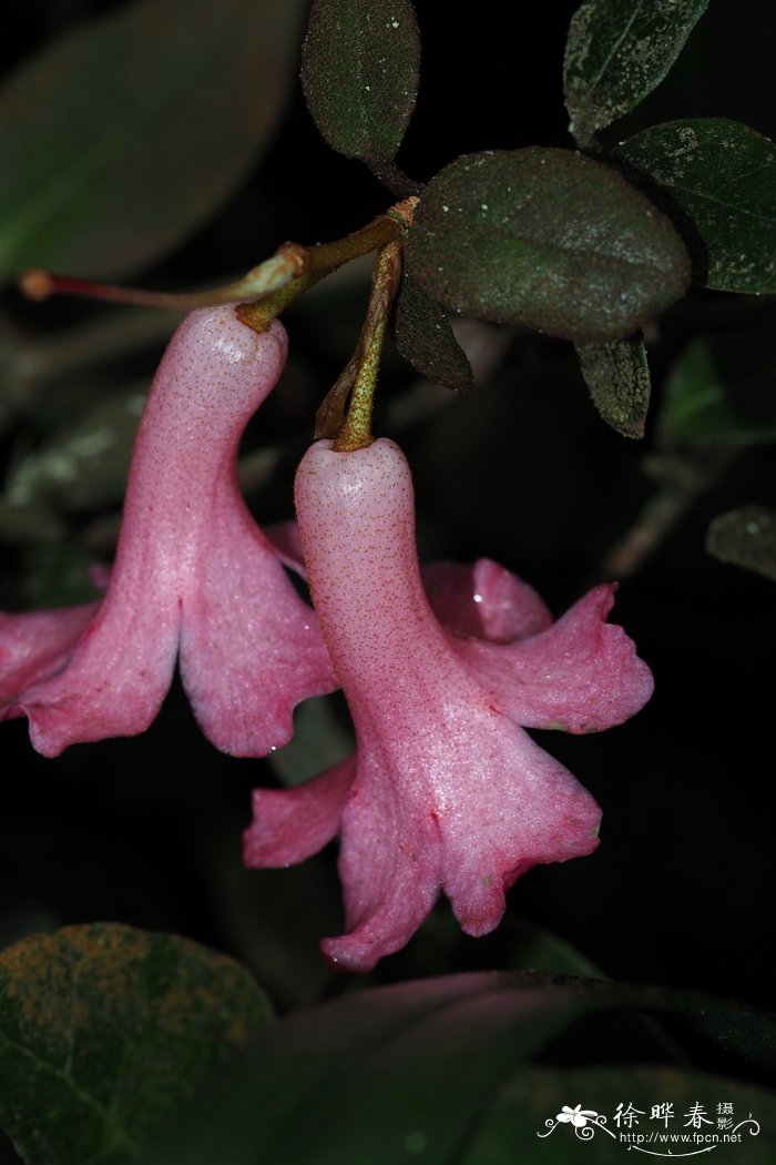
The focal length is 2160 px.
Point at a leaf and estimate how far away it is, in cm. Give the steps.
Location: (545, 245)
Edge pixels: (416, 216), (687, 275)
Size in the image = sqrt((687 - 416)**2 + (275 - 216)**2) = 277 px
Real size ~ 1.2 cm
Depth = focal length * real size / size in the image = 2160 * 1.2 / 277 = 9.4 cm
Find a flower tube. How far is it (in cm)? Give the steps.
Location: (436, 715)
Edge pixels: (394, 444), (468, 933)
Size in the image = sqrt((468 - 394)**2 + (933 - 444)**2) = 495 px
Real size ~ 2.4 cm
Depth = focal length * real size / size in the image = 2160 * 2.4 / 495 = 10.5 cm
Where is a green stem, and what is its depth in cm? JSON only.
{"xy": [369, 352], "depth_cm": 9.7}
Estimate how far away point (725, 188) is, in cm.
10.1
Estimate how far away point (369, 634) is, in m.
0.103
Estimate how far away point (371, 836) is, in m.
0.107
